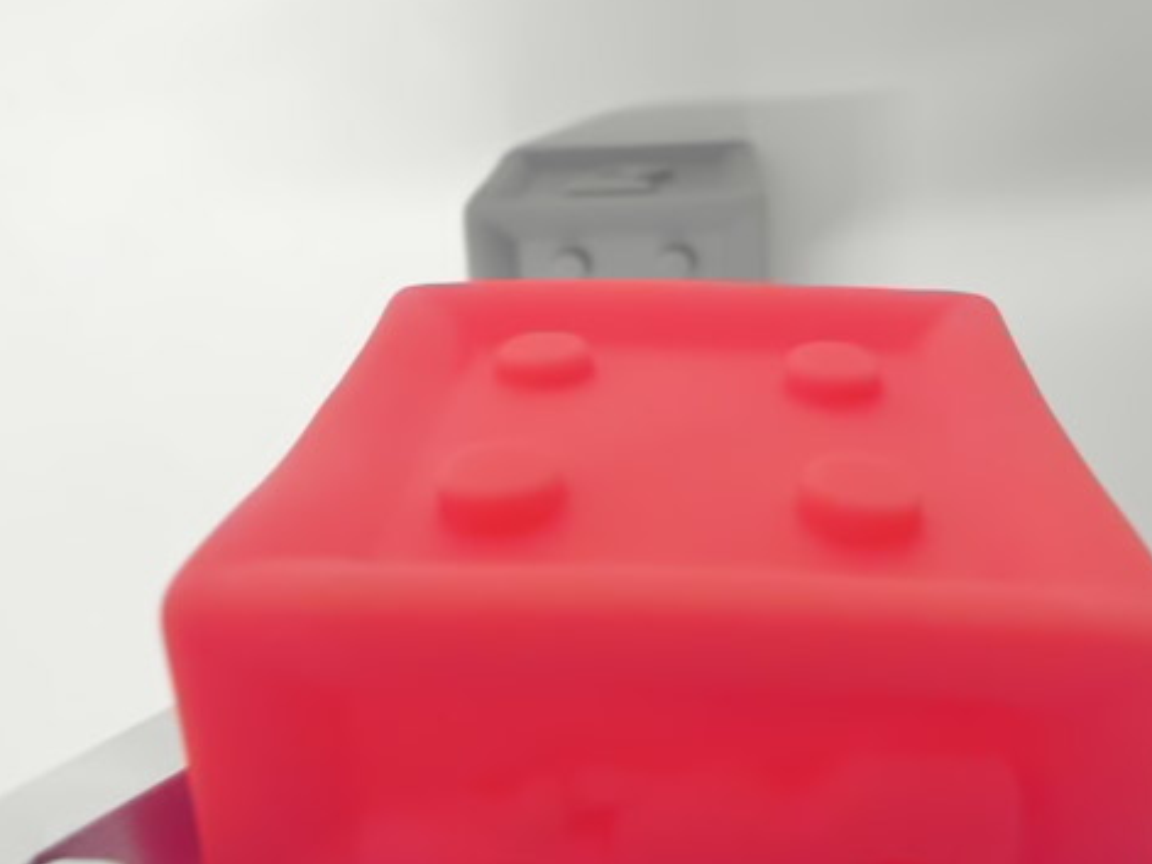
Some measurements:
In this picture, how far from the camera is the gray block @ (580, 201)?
Approximately 8.8in.
